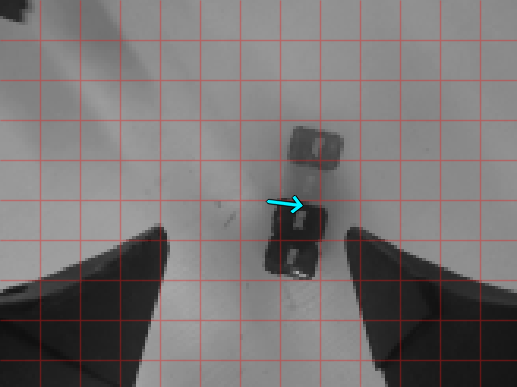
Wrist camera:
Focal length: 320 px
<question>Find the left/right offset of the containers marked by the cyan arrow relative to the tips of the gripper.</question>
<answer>right by 3.2 cm</answer>
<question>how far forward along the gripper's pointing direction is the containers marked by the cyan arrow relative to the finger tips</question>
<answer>roughly 6.6 cm</answer>
